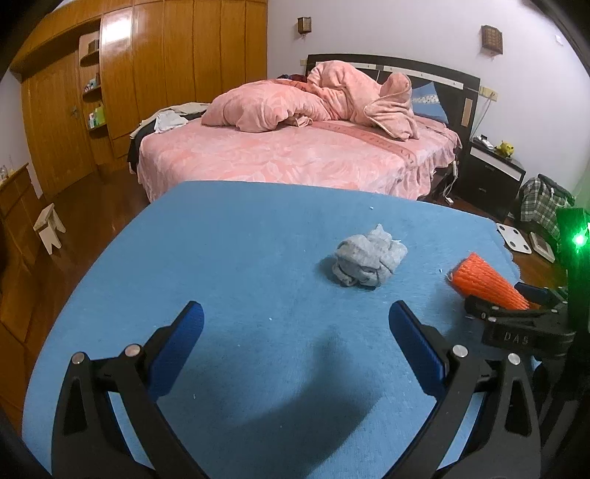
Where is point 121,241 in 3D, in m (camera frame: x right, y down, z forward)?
(-0.242, -0.001, 0.245)

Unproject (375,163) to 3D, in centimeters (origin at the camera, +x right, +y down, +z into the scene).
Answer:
(23.0, -23.3, 61.3)

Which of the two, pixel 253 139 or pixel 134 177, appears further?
pixel 134 177

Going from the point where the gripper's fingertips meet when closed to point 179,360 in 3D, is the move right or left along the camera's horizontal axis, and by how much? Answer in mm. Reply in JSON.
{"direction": "left", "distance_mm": 49}

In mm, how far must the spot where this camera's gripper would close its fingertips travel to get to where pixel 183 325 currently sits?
67

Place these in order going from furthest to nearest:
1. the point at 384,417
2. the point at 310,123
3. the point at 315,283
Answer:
1. the point at 310,123
2. the point at 315,283
3. the point at 384,417

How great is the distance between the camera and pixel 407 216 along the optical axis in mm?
292

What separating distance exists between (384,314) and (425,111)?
6.115 feet

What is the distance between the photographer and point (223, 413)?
115mm

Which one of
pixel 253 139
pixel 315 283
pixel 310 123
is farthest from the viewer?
pixel 310 123

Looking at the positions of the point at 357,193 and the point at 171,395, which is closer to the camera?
the point at 171,395

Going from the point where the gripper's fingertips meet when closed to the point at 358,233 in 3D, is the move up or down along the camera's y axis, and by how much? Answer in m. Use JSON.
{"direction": "up", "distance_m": 0.045}

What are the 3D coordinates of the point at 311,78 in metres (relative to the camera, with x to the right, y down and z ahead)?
(0.085, -0.972, 1.091)

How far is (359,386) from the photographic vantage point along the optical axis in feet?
0.433

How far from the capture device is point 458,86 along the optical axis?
1.197m

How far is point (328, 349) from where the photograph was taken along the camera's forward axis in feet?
0.513

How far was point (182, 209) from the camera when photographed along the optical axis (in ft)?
0.995

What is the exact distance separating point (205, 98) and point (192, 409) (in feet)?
10.540

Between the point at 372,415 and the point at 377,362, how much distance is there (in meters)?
0.042

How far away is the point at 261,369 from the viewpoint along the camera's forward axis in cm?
14.3

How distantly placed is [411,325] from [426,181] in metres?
1.020

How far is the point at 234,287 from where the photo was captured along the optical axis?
0.656 feet

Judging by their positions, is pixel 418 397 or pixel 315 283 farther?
pixel 315 283

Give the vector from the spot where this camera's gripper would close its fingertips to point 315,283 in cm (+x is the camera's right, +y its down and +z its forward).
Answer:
(1.7, 0.3, 7.5)

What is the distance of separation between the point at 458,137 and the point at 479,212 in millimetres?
678

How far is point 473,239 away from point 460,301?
134 mm

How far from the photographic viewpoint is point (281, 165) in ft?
1.734
